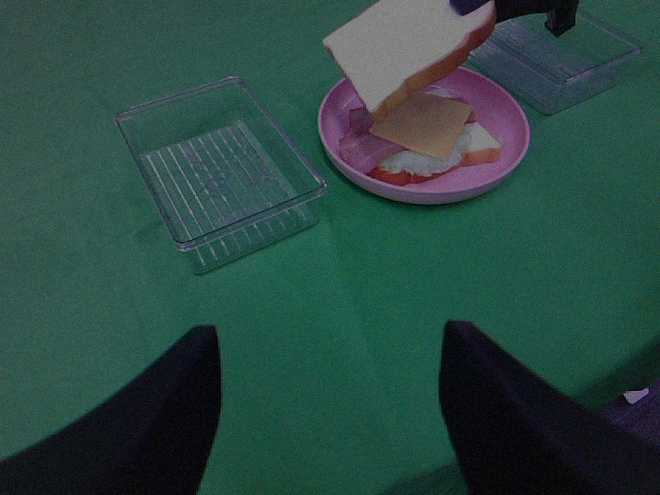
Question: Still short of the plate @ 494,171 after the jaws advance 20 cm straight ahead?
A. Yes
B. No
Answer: A

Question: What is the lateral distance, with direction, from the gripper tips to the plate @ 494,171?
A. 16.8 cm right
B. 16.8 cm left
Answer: A

